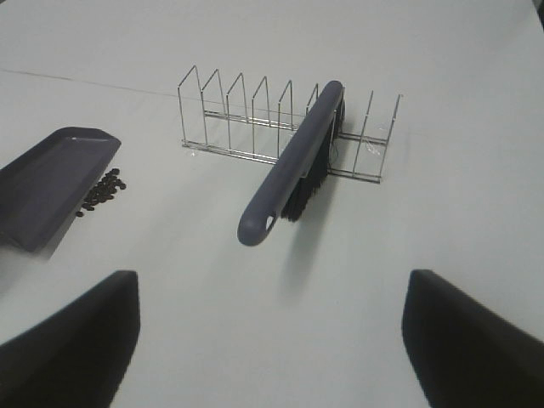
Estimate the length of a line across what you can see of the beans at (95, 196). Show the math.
Actual size ≈ 7.0 cm
Edge pixels: (77, 211), (119, 178)
Apparent size = sqrt((119 - 77)^2 + (211 - 178)^2) = 53 px
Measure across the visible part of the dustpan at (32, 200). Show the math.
Actual size ≈ 21.0 cm
Edge pixels: (3, 247), (80, 127)
Apparent size = sqrt((80 - 3)^2 + (247 - 127)^2) = 143 px
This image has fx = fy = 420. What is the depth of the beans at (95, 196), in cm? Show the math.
Distance = focal length * actual size / apparent size = 420 * 7.0 / 53 = 55.5 cm
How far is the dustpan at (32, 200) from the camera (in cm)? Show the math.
Distance = focal length * actual size / apparent size = 420 * 21.0 / 143 = 61.7 cm
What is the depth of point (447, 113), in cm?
69.7
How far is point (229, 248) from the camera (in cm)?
52.4
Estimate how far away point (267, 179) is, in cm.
42.7
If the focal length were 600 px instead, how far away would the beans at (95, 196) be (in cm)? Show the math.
Distance = focal length * actual size / apparent size = 600 * 7.0 / 53 = 79.2 cm
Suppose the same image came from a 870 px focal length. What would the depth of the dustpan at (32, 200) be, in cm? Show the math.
Distance = focal length * actual size / apparent size = 870 * 21.0 / 143 = 127.8 cm
